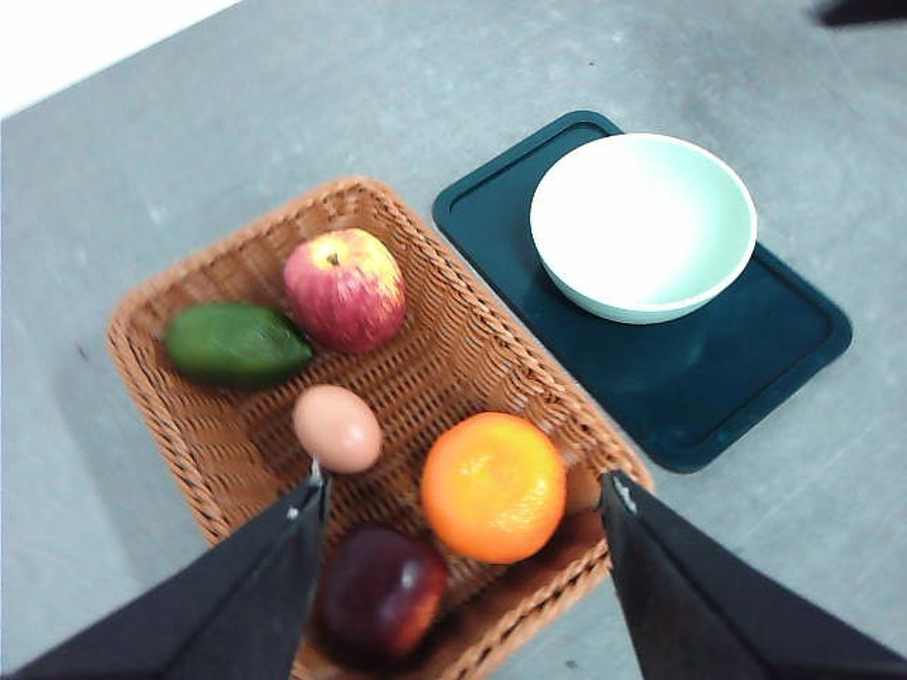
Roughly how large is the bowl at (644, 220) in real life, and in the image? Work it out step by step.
Physical size ≈ 13.9 cm
Edges: (548, 272), (738, 177)
Size in the image = √((738 - 548)² + (272 - 177)²) = 212 px
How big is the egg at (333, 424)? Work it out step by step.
Physical size ≈ 6.0 cm
Edges: (302, 393), (373, 464)
Size in the image = √((373 - 302)² + (464 - 393)²) = 100 px
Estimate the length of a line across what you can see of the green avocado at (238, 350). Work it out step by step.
Physical size ≈ 5.1 cm
Edges: (238, 303), (238, 387)
Size in the image = 387 - 303 = 84 px
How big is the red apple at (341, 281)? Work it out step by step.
Physical size ≈ 7.6 cm
Edges: (322, 236), (371, 349)
Size in the image = √((371 - 322)² + (349 - 236)²) = 123 px
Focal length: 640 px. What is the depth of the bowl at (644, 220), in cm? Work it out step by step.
Depth = focal length · physical size / size in the image = 640 · 13.9 / 212 = 42.0 cm
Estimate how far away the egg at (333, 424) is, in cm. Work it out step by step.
Depth = focal length · physical size / size in the image = 640 · 6.0 / 100 = 38.4 cm
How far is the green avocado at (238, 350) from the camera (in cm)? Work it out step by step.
Depth = focal length · physical size / size in the image = 640 · 5.1 / 84 = 38.9 cm
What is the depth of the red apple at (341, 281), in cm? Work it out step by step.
Depth = focal length · physical size / size in the image = 640 · 7.6 / 123 = 39.5 cm
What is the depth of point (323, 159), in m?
0.53
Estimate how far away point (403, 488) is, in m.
0.38
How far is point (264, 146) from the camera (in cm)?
54.0
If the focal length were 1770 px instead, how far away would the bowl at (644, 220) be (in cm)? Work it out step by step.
Depth = focal length · physical size / size in the image = 1770 · 13.9 / 212 = 116.1 cm
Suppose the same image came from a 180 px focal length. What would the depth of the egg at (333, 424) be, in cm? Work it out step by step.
Depth = focal length · physical size / size in the image = 180 · 6.0 / 100 = 10.8 cm
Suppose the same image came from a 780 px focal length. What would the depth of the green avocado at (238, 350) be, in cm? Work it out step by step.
Depth = focal length · physical size / size in the image = 780 · 5.1 / 84 = 47.4 cm
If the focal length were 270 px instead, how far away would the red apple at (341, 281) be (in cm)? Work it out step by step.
Depth = focal length · physical size / size in the image = 270 · 7.6 / 123 = 16.7 cm
